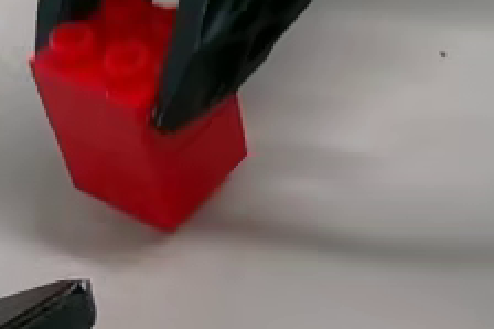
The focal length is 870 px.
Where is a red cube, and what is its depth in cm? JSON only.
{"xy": [100, 65], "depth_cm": 17.7}
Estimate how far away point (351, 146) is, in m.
0.222
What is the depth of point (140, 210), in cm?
19.8
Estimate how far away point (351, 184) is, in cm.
21.2
